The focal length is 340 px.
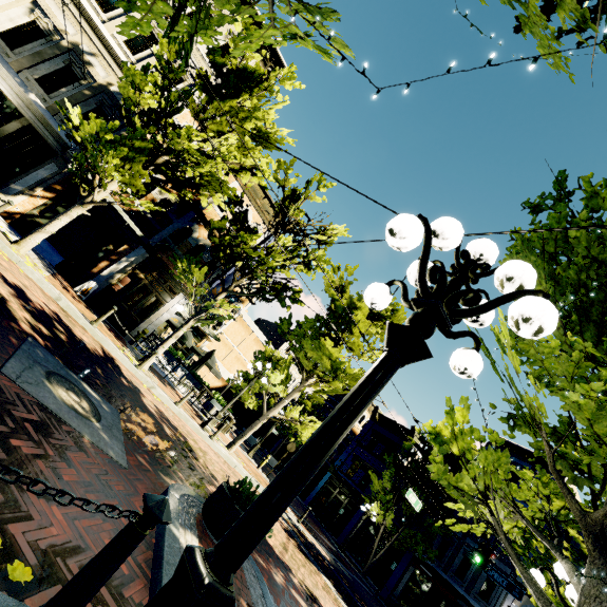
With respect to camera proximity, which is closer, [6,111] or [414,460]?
[6,111]

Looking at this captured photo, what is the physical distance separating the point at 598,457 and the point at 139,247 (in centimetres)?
1600

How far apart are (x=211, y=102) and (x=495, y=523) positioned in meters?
12.9

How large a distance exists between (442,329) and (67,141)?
15.8 m

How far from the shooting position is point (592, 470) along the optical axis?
11.0 feet

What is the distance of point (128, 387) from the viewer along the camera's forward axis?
8895 millimetres

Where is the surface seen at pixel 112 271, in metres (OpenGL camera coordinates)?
(-8.21, 1.39, -14.55)

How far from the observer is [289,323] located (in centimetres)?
1556

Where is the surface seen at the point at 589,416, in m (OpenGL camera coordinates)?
(2.39, -0.94, -2.83)

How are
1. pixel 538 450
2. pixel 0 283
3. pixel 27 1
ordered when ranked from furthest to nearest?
1. pixel 27 1
2. pixel 0 283
3. pixel 538 450

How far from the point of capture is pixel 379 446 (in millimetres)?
30827

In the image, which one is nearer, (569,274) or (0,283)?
(569,274)

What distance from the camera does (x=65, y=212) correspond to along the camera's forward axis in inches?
409

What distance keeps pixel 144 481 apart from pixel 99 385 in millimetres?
2775

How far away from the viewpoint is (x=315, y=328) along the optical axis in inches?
601

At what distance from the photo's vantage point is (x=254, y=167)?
40.2ft

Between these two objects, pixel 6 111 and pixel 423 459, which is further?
pixel 423 459

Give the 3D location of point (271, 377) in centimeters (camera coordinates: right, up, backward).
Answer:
(-134, -311, -1445)

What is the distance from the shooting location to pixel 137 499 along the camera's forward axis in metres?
4.38

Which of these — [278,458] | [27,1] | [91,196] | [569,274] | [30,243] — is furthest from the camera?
[278,458]

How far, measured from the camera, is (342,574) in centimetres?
1572

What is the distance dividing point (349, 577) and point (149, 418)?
49.7 feet

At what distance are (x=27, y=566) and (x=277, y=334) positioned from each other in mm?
45658
